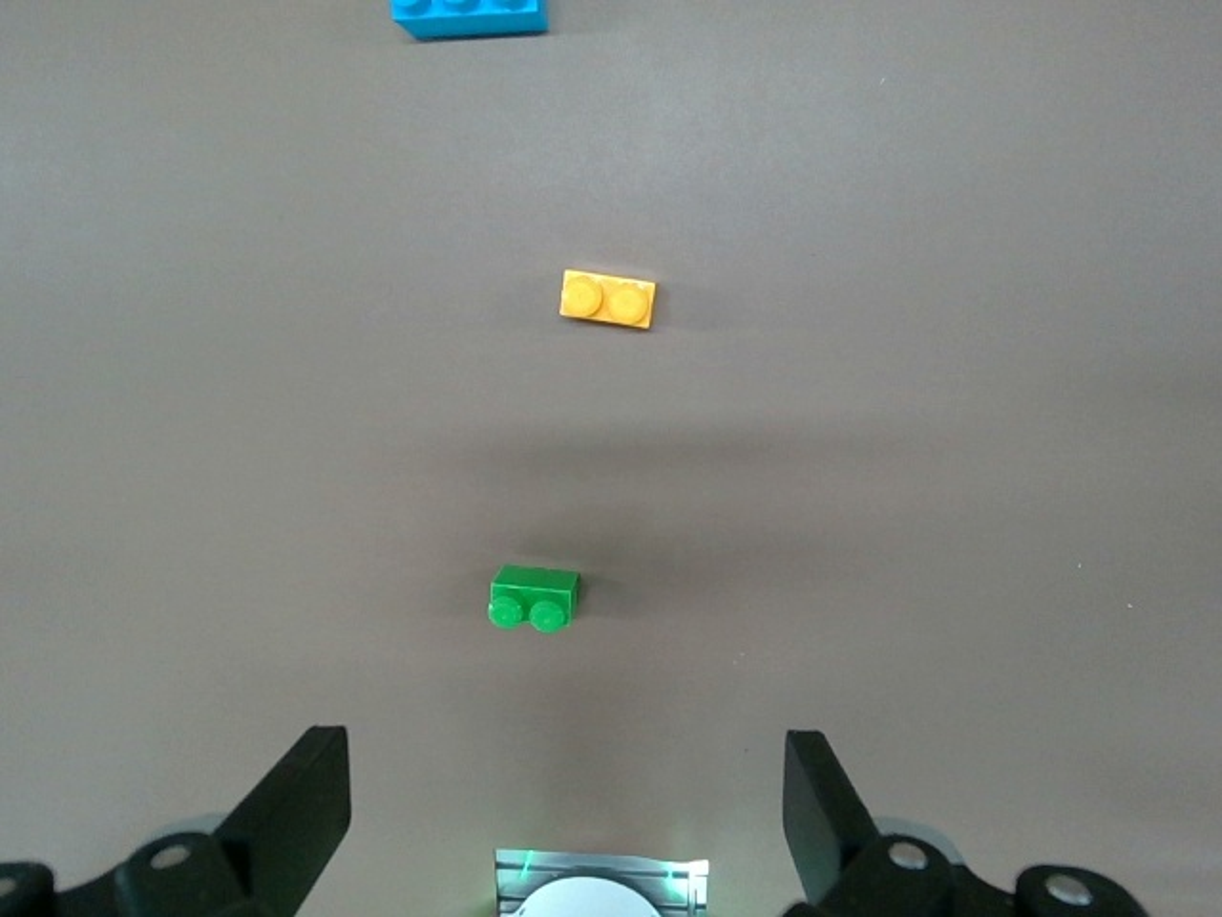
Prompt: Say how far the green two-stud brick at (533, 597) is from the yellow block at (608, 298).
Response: 229mm

